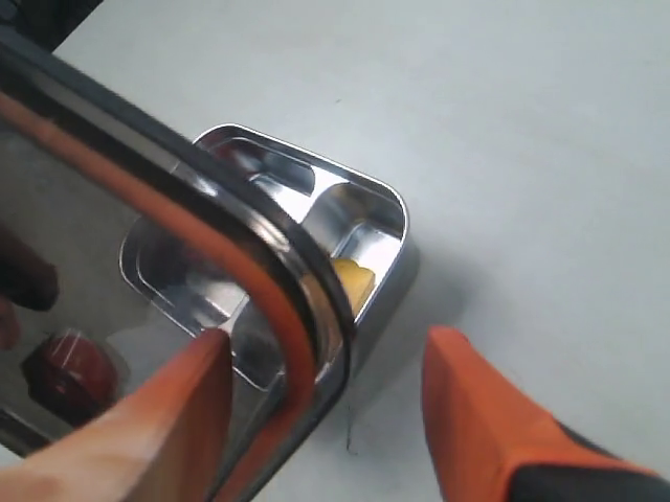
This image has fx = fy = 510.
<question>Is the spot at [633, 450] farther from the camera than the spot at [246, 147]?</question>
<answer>No.</answer>
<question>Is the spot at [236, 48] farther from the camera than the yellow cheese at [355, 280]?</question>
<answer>Yes.</answer>
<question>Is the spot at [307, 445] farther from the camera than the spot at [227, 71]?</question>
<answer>No.</answer>
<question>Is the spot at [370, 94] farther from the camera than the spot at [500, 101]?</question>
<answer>Yes.</answer>
